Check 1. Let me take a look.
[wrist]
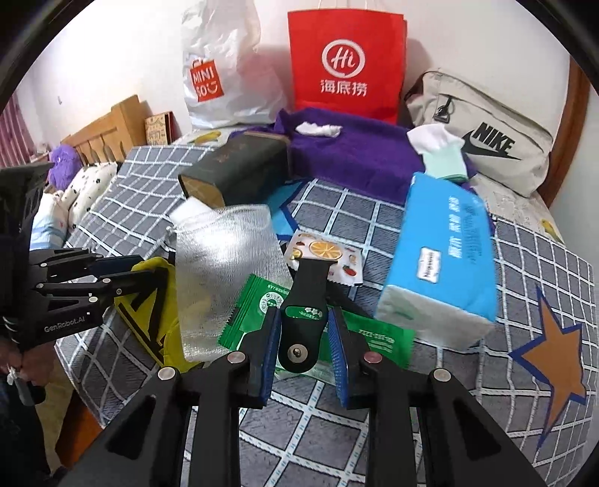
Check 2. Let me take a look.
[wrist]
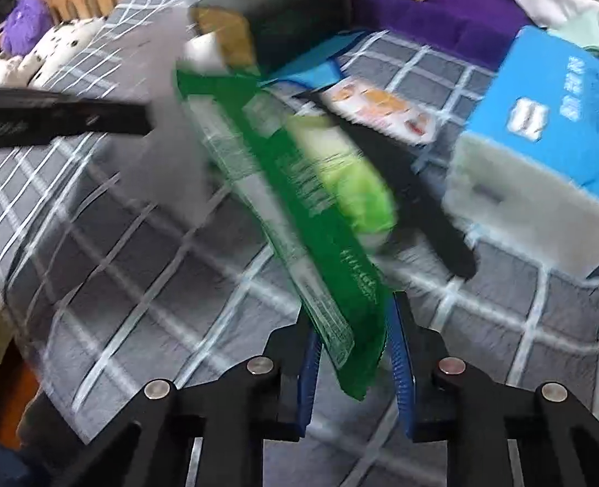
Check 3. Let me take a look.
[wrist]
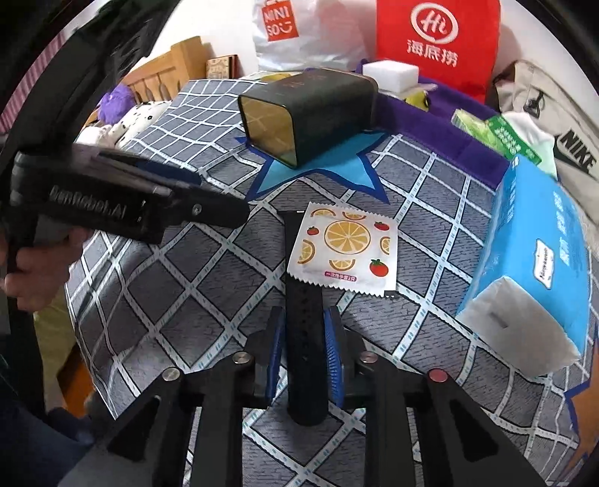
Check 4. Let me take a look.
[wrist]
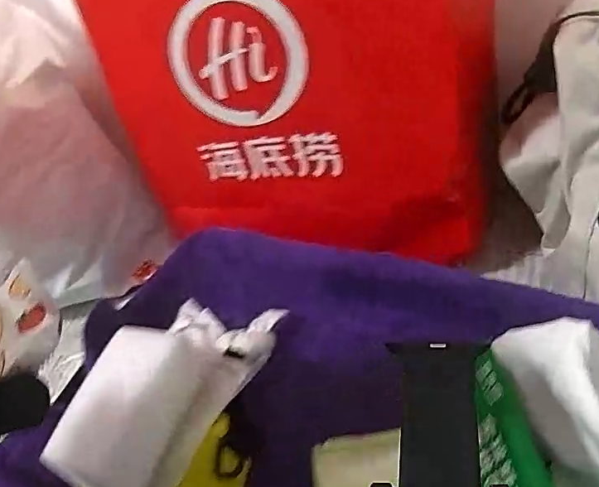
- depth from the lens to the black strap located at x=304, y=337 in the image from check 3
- The camera is separated from the black strap located at x=304, y=337 in the image from check 3 by 4.5 in.
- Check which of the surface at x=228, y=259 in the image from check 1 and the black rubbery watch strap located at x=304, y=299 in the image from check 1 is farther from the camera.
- Out of the surface at x=228, y=259 in the image from check 1 and the black rubbery watch strap located at x=304, y=299 in the image from check 1, the one further from the camera is the surface at x=228, y=259 in the image from check 1.
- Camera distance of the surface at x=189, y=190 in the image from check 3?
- The depth of the surface at x=189, y=190 in the image from check 3 is 3.7 in.
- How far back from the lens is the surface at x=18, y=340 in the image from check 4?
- The distance from the camera to the surface at x=18, y=340 in the image from check 4 comes out to 6.0 in.
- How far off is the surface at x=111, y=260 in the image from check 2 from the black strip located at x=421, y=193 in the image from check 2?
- Measured in 3D, the distance from the black strip located at x=421, y=193 in the image from check 2 to the surface at x=111, y=260 in the image from check 2 is 6.8 in.
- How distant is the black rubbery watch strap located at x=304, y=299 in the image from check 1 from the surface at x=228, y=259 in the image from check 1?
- The direct distance between the surface at x=228, y=259 in the image from check 1 and the black rubbery watch strap located at x=304, y=299 in the image from check 1 works out to 2.4 in.
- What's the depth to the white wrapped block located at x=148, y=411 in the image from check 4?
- The white wrapped block located at x=148, y=411 in the image from check 4 has a depth from the camera of 8.3 in.
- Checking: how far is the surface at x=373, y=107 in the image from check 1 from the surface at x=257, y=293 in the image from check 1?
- As the crow flies, the surface at x=373, y=107 in the image from check 1 to the surface at x=257, y=293 in the image from check 1 is 16.9 in.
